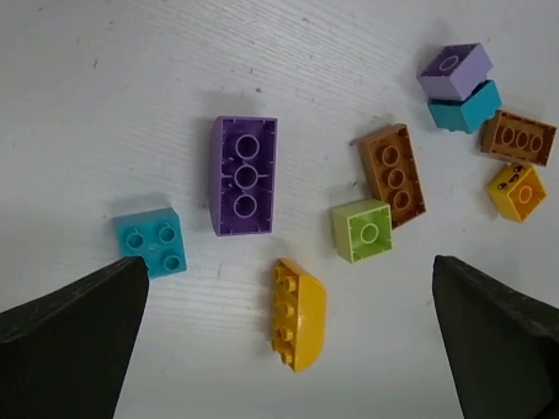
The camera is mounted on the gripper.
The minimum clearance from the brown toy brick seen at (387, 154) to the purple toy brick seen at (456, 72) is 2.6 cm.
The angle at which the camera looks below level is 63°.
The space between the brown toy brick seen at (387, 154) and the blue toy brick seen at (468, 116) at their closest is 2.5 cm.
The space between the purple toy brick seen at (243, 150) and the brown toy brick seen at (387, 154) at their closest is 6.1 cm.
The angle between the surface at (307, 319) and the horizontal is 2°.
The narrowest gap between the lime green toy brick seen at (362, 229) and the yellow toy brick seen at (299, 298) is 2.4 cm.
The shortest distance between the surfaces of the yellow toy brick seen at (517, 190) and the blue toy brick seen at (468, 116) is 6.0 cm.
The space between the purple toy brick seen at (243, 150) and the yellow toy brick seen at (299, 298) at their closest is 2.9 cm.
